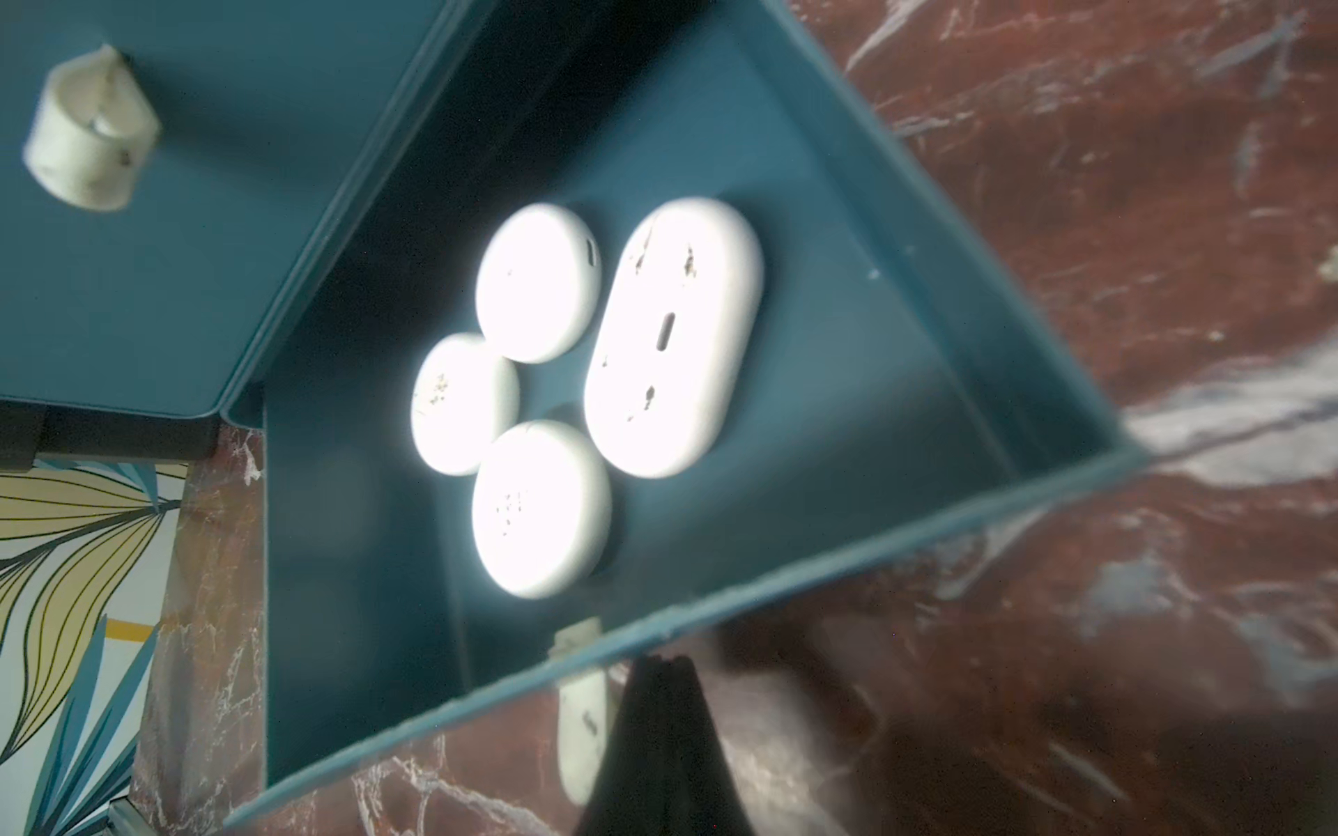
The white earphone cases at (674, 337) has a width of 3.6 cm.
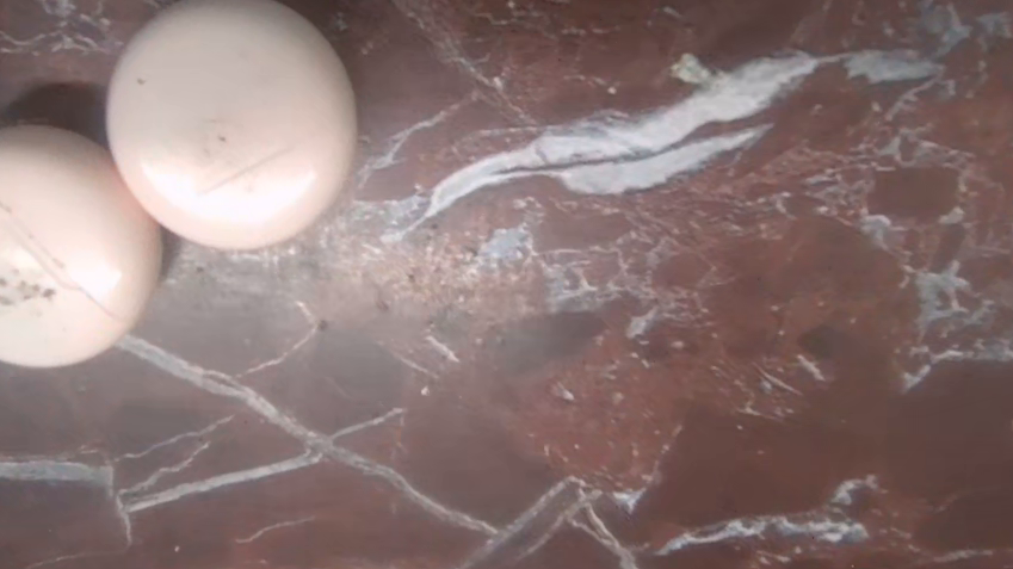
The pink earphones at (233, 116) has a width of 4.8 cm.
